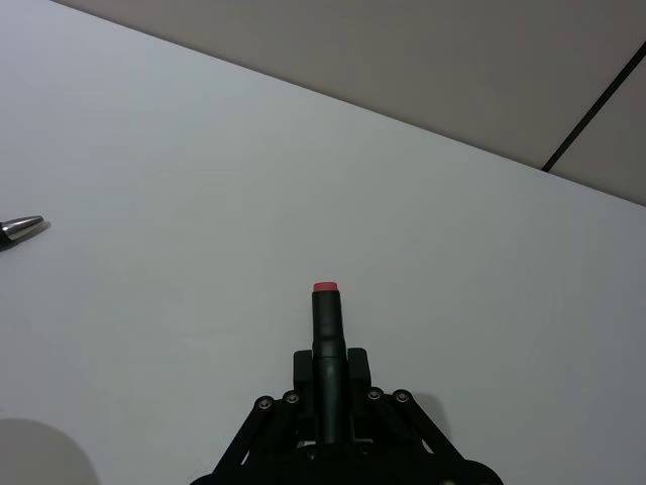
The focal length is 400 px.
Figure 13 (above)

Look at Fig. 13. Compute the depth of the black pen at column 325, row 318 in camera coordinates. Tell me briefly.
165 millimeters from the camera.
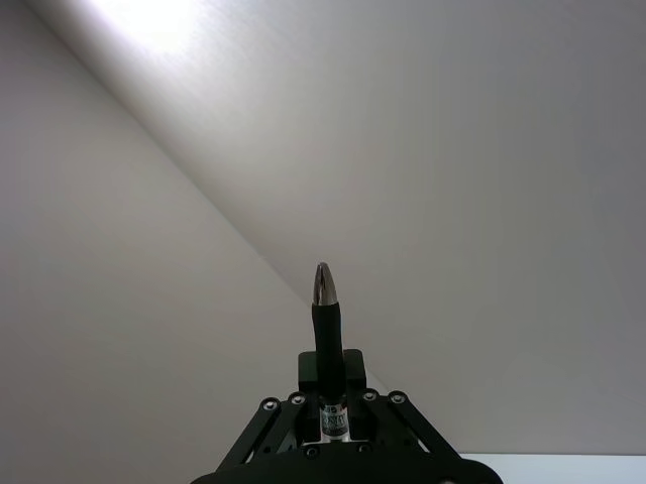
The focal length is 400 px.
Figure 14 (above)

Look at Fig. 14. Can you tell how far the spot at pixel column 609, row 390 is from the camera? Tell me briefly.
I'd say 436 millimeters.
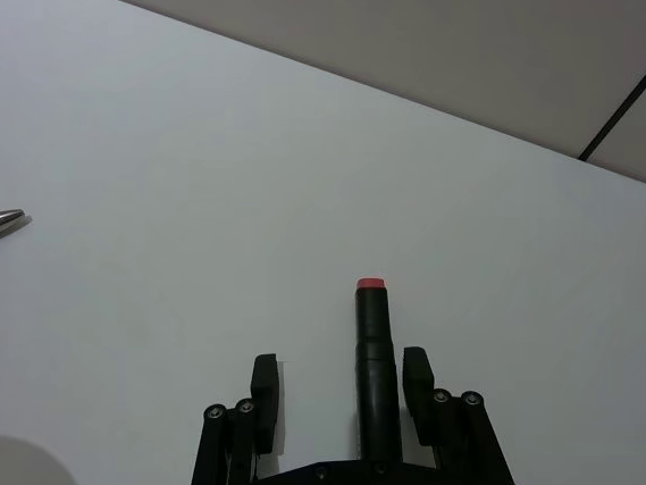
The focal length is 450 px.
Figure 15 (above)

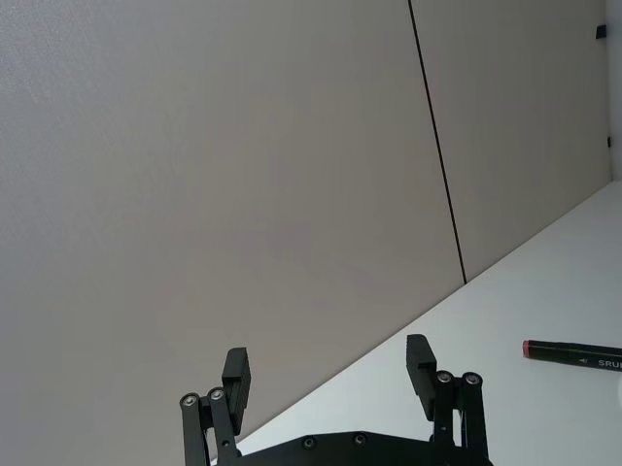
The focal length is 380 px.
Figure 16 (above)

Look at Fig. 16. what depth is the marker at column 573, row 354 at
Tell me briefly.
It's 336 millimeters away.
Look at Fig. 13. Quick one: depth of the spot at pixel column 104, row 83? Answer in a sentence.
The spot at pixel column 104, row 83 sits about 278 millimeters away.
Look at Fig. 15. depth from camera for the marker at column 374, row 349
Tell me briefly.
Maybe 178 millimeters.
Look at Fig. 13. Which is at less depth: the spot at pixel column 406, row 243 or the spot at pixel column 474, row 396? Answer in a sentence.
The spot at pixel column 474, row 396 is closer to the camera.
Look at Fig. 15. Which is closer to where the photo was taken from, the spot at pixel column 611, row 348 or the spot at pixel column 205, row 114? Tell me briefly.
That would be the spot at pixel column 611, row 348.
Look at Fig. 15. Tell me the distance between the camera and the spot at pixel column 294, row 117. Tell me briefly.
263 millimeters from the camera.
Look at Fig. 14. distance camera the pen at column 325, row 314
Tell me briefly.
It's roughly 156 millimeters from the lens.
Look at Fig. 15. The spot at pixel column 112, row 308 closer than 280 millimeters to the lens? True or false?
True
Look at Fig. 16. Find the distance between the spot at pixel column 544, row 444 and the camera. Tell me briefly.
Roughly 286 millimeters from the viewpoint.
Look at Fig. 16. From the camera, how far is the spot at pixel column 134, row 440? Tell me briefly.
The depth is 322 millimeters.
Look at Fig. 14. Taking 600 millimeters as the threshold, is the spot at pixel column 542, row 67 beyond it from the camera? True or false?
False
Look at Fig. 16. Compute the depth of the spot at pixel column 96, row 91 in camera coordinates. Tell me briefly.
Depth: 279 millimeters.
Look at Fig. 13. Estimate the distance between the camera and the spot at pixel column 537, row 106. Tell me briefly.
Its depth is about 225 millimeters.
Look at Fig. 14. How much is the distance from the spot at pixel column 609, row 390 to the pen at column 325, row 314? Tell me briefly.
Roughly 445 millimeters.
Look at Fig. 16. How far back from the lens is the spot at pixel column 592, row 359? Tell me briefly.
Around 328 millimeters.
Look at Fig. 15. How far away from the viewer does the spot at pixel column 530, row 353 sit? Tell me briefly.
It's 197 millimeters away.
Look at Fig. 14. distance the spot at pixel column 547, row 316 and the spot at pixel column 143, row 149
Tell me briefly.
Approximately 995 millimeters.
